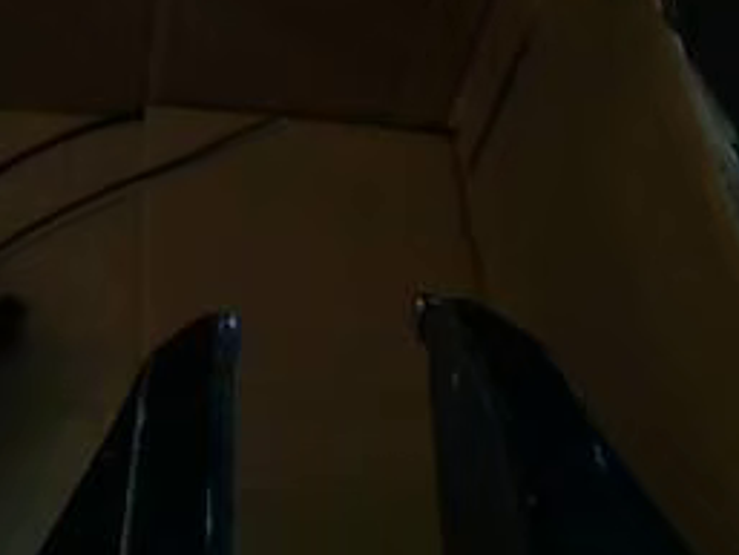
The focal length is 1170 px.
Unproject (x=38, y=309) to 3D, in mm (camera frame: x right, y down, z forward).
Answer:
(-123, 12, 429)

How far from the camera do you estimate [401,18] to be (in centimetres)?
45.6

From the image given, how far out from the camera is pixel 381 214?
1.563ft

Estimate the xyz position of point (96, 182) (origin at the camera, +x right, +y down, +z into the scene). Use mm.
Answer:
(-110, -38, 462)

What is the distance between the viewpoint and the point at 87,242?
447mm

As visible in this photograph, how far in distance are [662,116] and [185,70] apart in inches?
8.62

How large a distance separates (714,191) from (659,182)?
3.1cm

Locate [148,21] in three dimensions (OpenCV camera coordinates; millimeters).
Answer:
(-86, -99, 445)

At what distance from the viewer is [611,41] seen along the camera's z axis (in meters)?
0.352

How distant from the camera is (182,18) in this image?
446mm

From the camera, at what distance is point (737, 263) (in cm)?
28.1

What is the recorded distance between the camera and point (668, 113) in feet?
1.033

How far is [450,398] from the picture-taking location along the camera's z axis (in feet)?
0.328

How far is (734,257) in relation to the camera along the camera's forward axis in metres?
0.282
